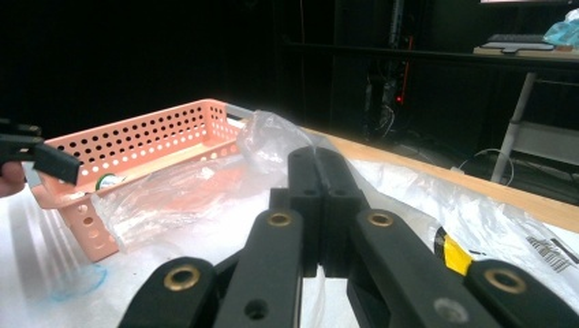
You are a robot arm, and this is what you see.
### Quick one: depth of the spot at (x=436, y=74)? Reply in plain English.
The camera is 1.753 m from the spot at (x=436, y=74).

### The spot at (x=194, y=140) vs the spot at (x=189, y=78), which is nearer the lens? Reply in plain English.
That would be the spot at (x=194, y=140).

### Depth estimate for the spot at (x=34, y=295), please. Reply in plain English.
It's roughly 0.282 m from the lens.

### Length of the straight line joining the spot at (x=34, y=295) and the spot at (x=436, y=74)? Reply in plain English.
The distance is about 1.960 m.

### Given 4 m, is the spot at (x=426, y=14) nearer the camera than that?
Yes.

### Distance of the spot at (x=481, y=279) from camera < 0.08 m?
Yes.

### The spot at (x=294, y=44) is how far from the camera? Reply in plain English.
About 1.372 m from the camera.

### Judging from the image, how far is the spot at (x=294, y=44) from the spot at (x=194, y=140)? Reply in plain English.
Looks like 0.969 m.

